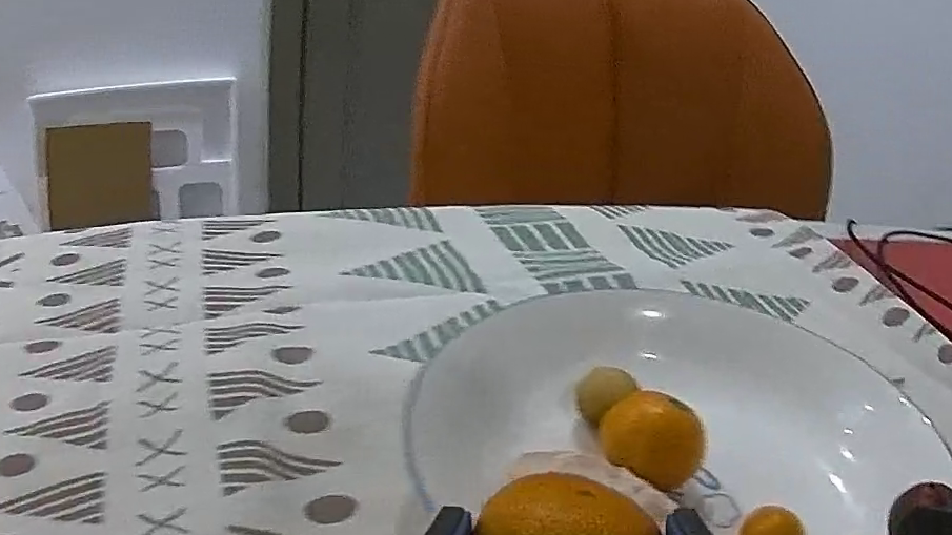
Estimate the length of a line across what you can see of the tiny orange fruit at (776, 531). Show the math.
Physical span ≈ 2.4 cm
Endpoints: (736, 533), (806, 531)
Span in the image = √((806 - 736)² + (533 - 531)²) = 70 px
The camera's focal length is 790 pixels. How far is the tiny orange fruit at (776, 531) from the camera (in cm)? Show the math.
Distance from the camera = focal length · physical span / span in the image = 790 · 2.4 / 70 = 27.1 cm
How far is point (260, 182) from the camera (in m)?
1.592
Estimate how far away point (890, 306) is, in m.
0.444
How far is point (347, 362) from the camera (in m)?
0.336
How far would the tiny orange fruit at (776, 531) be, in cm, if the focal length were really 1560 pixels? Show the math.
Distance from the camera = focal length · physical span / span in the image = 1560 · 2.4 / 70 = 53.5 cm
